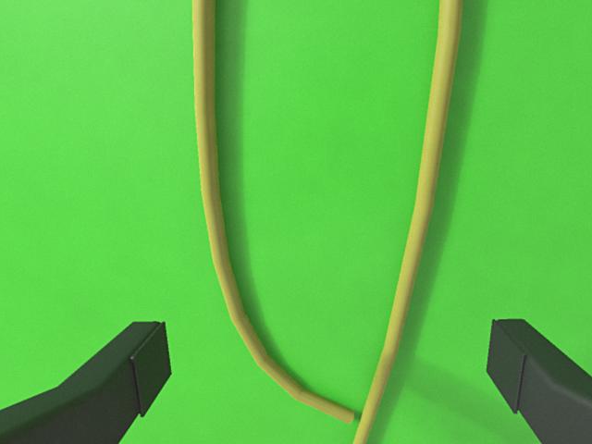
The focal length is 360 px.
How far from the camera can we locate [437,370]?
16.7 cm

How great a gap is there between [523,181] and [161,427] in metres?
0.231

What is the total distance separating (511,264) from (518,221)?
19 mm

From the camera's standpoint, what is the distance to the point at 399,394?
0.178 meters

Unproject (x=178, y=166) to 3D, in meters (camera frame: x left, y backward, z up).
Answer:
(0.045, -0.142, 0.021)

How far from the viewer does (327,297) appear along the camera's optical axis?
0.158 m

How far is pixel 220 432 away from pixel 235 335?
0.077m

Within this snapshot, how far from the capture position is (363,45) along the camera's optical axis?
11.3 centimetres

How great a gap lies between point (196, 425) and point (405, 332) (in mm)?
137

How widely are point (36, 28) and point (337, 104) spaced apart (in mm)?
104

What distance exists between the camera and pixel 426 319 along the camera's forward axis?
6.10 inches

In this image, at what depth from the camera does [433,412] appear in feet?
0.590

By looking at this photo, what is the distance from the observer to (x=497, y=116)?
114mm

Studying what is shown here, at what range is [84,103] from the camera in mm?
137

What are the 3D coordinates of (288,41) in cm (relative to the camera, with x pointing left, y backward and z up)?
(0.2, -11.6, 5.9)

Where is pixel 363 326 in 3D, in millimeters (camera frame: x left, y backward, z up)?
(-32, -162, -49)

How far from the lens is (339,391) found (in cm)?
18.3
